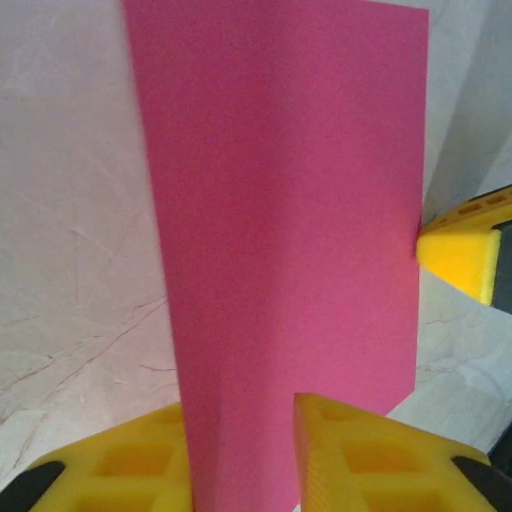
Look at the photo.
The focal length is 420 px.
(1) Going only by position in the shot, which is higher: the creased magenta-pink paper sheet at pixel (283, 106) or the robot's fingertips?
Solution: the creased magenta-pink paper sheet at pixel (283, 106)
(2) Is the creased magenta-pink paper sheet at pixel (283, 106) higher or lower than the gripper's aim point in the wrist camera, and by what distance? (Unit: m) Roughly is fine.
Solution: up: 0.06 m
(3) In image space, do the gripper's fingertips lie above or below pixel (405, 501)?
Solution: above
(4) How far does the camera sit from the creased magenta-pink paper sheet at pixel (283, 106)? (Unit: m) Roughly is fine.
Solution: 0.13 m
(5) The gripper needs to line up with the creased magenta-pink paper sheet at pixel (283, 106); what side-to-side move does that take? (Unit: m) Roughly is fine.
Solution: right: 0.01 m
